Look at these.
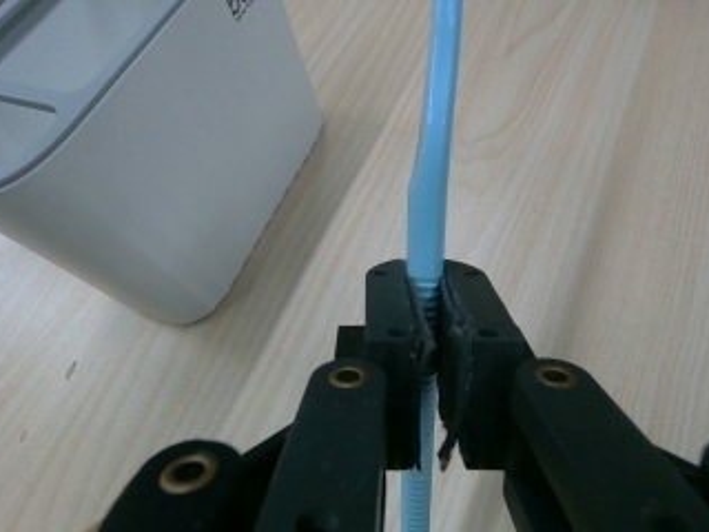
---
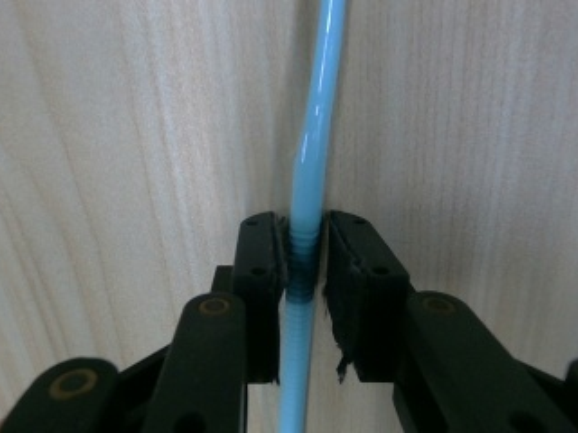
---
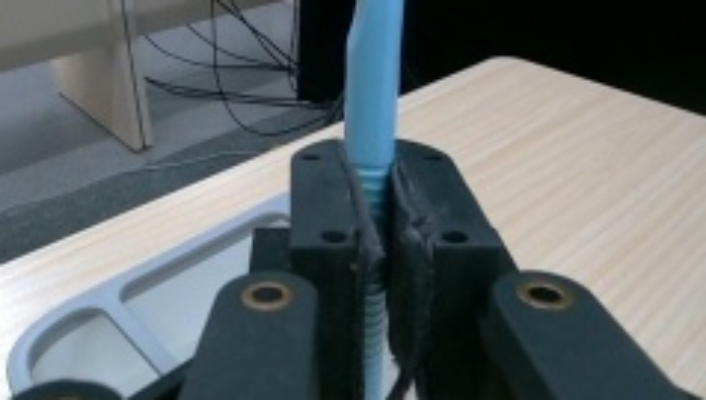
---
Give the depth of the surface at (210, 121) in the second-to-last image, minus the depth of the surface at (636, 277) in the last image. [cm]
-30.3cm

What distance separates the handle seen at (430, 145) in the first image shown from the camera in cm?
8.7cm

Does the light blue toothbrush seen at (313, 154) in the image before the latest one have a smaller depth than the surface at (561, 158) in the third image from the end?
Yes

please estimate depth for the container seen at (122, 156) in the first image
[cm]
15.9cm

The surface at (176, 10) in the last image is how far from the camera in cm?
162.8cm

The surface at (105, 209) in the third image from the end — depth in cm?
16.0cm

